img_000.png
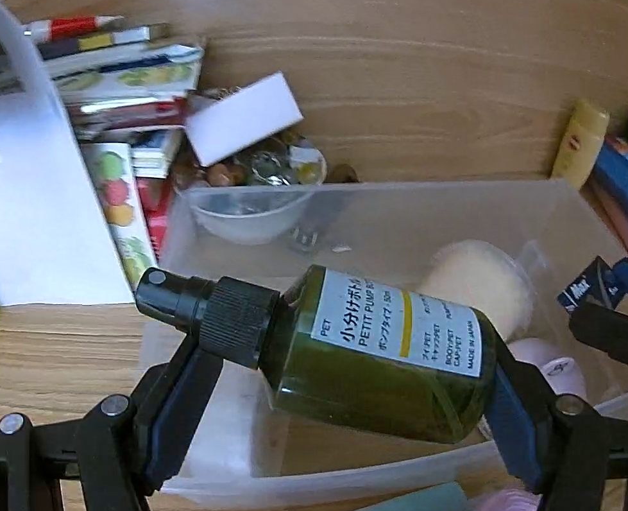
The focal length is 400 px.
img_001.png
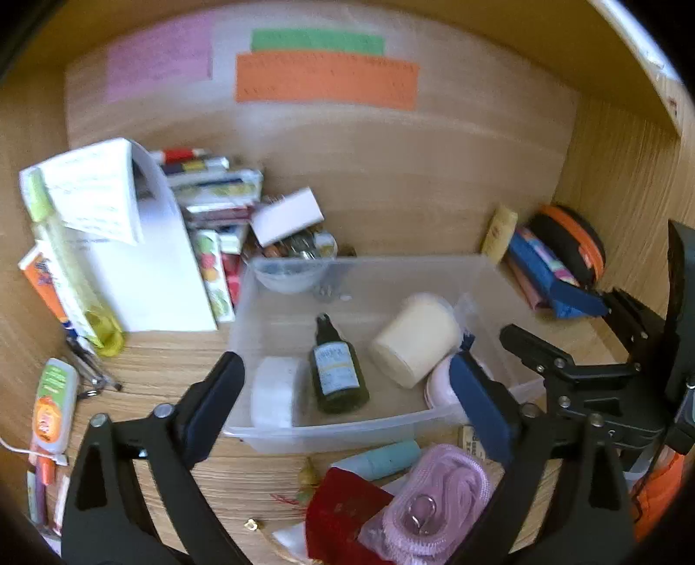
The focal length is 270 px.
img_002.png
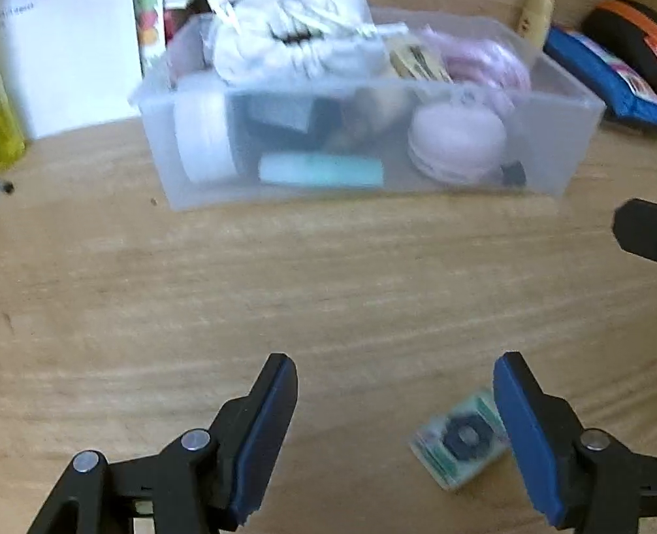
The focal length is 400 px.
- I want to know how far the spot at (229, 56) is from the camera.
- 16.3 centimetres
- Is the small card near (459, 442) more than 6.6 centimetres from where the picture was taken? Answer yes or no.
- Yes
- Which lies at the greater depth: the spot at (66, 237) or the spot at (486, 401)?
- The spot at (66, 237)
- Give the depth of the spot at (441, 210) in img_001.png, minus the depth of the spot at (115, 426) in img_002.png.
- 22.9 centimetres
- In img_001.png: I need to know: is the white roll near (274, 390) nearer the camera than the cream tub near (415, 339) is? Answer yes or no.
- Yes
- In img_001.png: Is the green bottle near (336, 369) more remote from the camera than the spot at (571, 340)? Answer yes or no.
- No
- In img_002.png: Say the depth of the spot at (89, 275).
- 19.0 centimetres
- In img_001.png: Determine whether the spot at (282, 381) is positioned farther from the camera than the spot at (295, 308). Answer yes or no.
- No
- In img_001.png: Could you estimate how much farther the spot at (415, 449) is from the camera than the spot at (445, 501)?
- 6.0 centimetres
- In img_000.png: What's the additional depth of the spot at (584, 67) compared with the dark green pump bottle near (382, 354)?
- 20.5 centimetres
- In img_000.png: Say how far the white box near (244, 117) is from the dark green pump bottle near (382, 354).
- 18.7 centimetres
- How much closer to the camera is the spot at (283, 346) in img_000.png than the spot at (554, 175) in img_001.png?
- 25.8 centimetres
